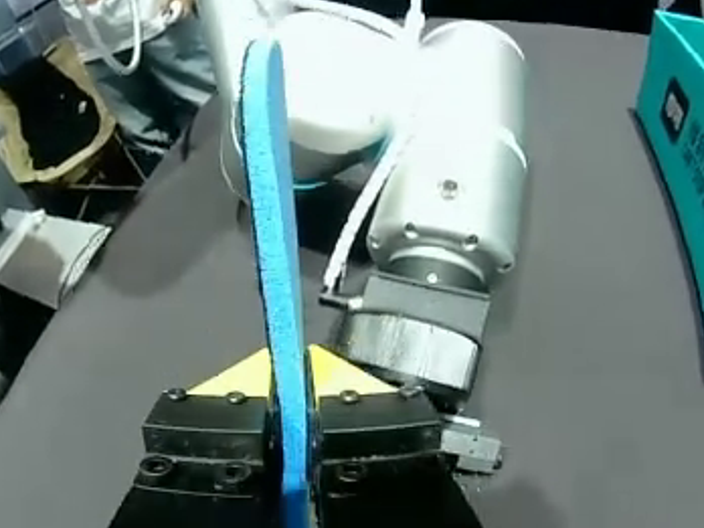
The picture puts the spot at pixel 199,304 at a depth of 37 cm.
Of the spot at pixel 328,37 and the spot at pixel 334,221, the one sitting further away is the spot at pixel 334,221.
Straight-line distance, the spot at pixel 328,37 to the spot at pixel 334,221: 19 cm.
